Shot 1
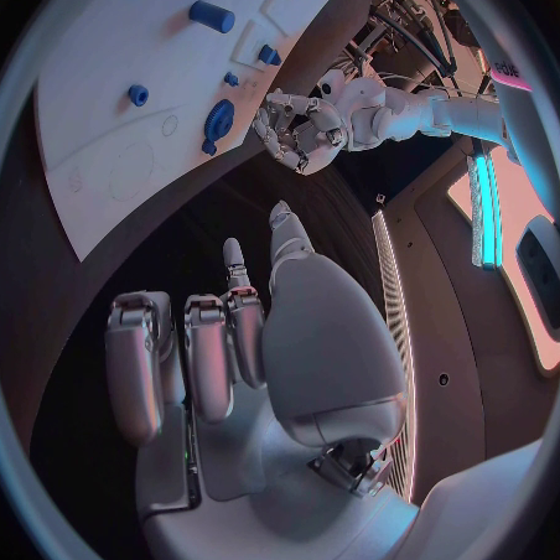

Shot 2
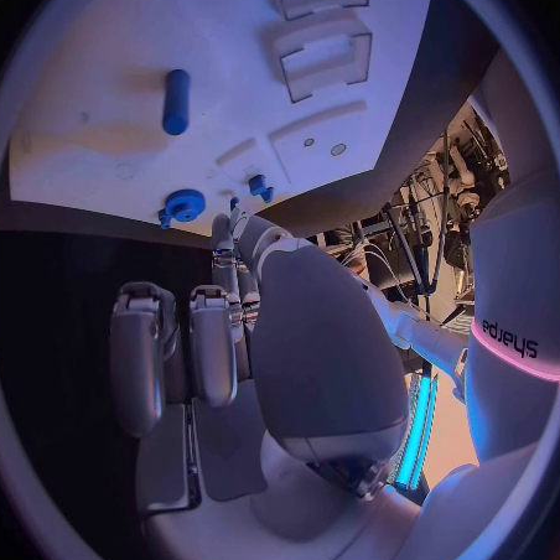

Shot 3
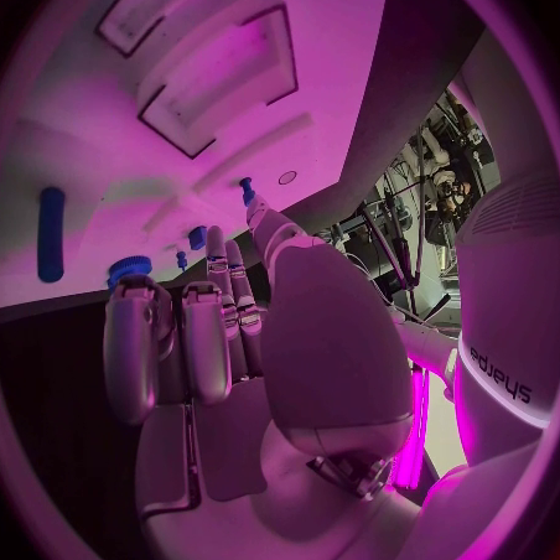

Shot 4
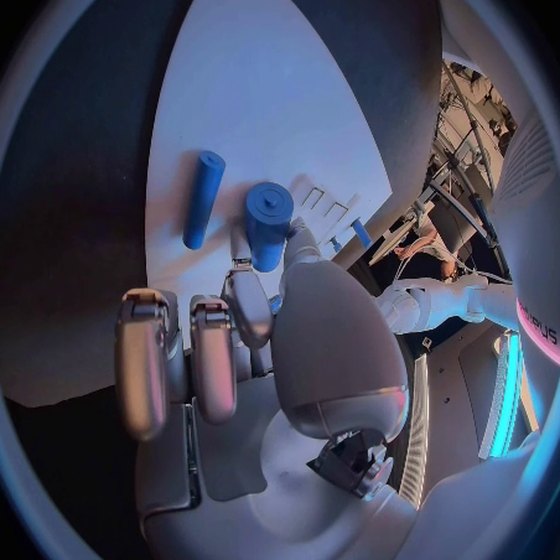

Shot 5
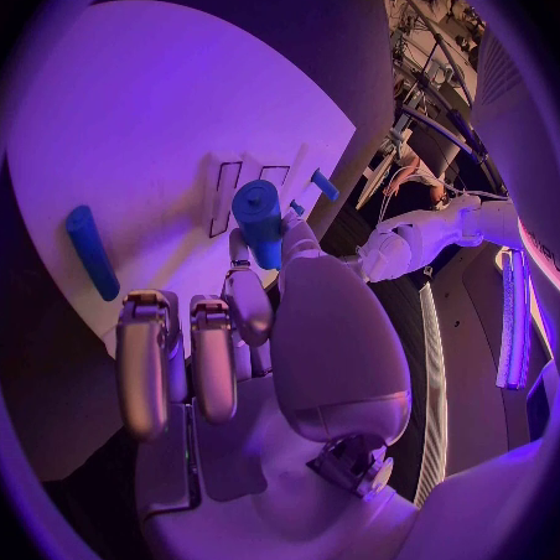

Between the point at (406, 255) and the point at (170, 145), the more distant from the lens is the point at (406, 255).
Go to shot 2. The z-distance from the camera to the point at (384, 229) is 1232mm.
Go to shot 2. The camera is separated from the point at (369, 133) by 174mm.
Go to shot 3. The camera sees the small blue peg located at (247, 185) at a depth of 144mm.
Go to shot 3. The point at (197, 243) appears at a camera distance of 182mm.
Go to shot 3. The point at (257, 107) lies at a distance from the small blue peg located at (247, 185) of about 77mm.
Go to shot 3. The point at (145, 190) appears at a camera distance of 95mm.
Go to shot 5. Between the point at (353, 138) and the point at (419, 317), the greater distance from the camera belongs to the point at (419, 317).
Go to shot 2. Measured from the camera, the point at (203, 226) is 320mm away.
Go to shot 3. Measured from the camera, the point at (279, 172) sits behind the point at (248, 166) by 29mm.
